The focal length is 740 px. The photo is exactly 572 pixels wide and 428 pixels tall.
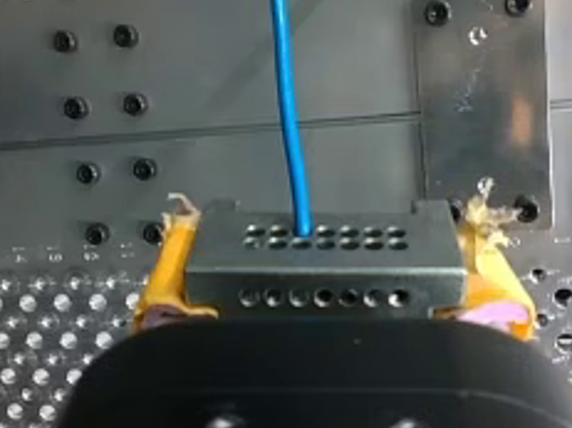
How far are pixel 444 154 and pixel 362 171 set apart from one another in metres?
0.036

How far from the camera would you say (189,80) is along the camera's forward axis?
335mm

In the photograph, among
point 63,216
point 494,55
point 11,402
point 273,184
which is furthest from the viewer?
point 11,402

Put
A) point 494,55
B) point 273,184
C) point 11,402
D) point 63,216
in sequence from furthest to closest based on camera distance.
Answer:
1. point 11,402
2. point 63,216
3. point 273,184
4. point 494,55

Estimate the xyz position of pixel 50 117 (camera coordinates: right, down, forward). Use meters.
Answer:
(-0.111, -0.046, 0.360)

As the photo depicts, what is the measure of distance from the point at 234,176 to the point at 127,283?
79mm

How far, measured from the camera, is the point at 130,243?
0.363 meters

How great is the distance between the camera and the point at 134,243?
0.362m

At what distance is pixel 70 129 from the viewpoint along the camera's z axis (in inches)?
14.12

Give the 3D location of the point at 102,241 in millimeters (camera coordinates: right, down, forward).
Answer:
(-88, 13, 366)

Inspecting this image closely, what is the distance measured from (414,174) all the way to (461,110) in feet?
0.111

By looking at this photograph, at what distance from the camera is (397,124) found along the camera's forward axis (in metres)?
0.311

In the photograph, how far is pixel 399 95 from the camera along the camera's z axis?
0.309m

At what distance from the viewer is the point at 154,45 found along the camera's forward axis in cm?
33.7

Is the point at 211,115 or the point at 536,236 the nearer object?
the point at 536,236

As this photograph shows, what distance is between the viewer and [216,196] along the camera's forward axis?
0.344 meters

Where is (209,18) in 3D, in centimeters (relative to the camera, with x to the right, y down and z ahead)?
(-3.3, -8.5, 32.6)

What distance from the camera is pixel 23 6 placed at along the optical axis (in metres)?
0.352

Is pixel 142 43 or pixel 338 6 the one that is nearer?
pixel 338 6

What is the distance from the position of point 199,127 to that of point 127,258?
2.98 inches

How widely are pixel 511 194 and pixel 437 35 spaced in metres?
0.071

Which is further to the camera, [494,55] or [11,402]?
[11,402]
